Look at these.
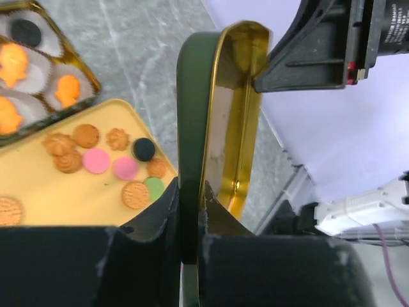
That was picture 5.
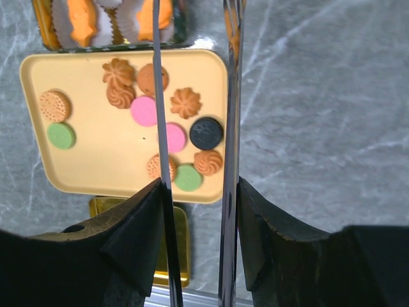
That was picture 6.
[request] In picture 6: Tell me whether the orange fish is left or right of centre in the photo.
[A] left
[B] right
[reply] A
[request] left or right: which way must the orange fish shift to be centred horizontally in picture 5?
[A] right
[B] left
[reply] A
